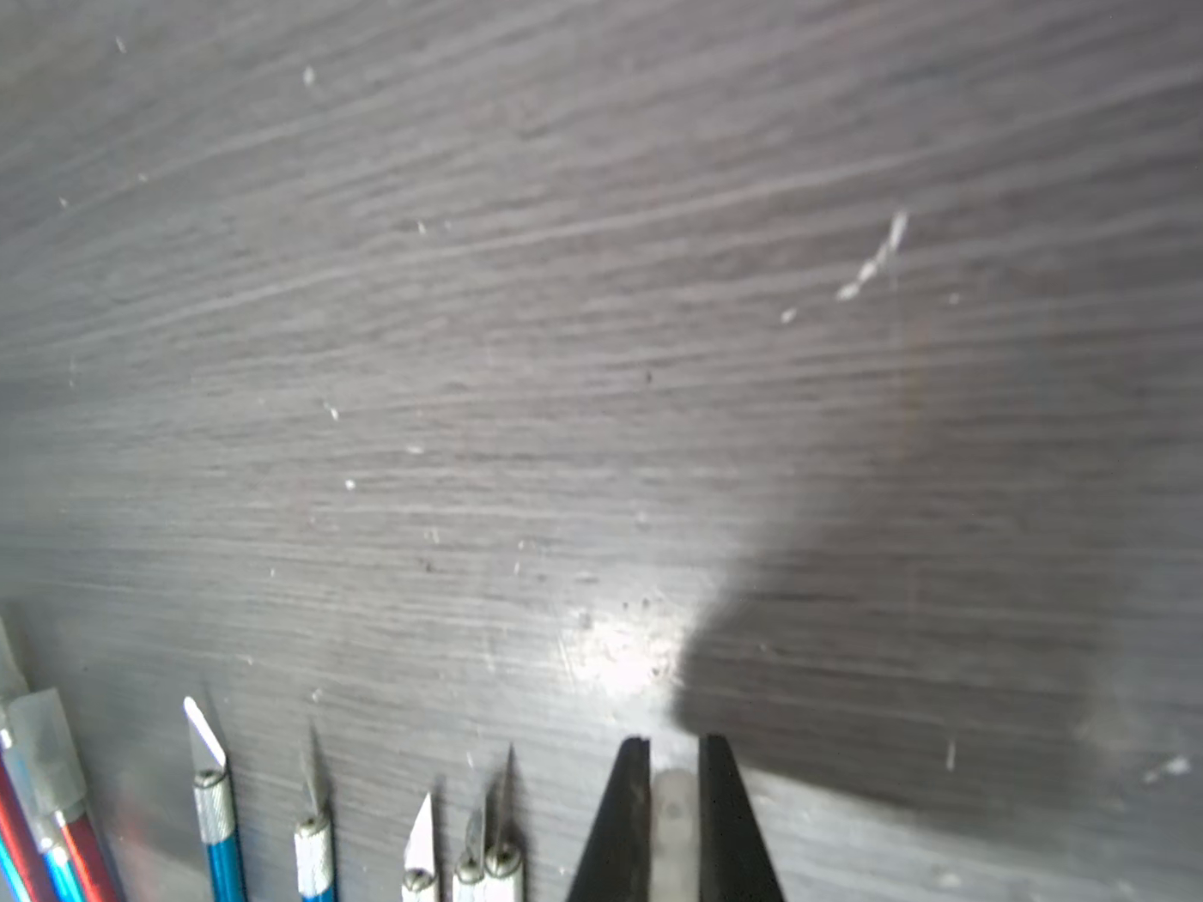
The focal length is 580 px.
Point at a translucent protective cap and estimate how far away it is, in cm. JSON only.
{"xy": [39, 725], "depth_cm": 20.3}
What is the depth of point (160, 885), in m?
0.22
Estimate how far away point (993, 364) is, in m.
0.07
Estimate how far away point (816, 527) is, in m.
0.09
